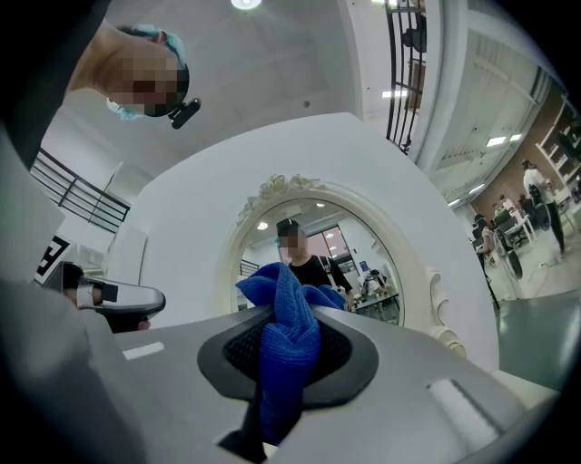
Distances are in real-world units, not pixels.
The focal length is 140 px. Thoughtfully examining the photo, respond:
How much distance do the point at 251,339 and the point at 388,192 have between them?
18.11 inches

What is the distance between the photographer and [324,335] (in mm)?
70

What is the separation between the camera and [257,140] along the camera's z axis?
2.416 feet

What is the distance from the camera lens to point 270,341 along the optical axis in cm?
6.6

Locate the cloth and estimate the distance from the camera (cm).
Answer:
(285, 341), 6.4 cm

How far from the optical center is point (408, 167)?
364mm

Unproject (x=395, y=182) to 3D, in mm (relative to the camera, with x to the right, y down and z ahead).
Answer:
(332, -163, 353)

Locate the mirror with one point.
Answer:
(318, 264)

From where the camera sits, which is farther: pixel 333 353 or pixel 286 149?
pixel 286 149

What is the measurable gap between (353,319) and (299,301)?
0.121ft

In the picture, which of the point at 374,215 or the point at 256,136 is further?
the point at 256,136

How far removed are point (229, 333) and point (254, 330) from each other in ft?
0.05

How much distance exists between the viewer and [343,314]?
0.257 feet

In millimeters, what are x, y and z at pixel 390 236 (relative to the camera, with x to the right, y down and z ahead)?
(232, 4, 273)

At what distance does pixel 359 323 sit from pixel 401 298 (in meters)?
0.28

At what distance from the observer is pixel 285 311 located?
0.08 meters

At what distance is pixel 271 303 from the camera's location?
10.0 centimetres

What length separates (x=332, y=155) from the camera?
1.569 feet
